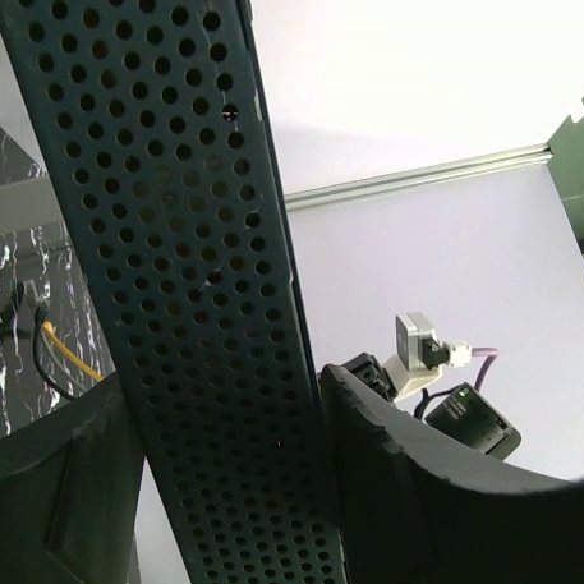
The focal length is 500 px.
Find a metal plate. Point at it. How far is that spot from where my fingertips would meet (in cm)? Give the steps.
Where the fingertips would meet: at (239, 376), depth ≈ 14.9 cm
Metal plate: at (143, 88), depth ≈ 8.9 cm
Forward = object depth - fingertip depth = 8.9 - 14.9 = -6.0 cm
Right of the fingertips ≈ -1.7 cm
Down from the fingertips ≈ -5.9 cm
Straight-line distance = √(forward² + right² + down²) = √((-6.0)² + (-1.7)² + (-5.9)²) = 8.6 cm
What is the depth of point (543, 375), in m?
1.005
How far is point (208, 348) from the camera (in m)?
0.106
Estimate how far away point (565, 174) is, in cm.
231.1
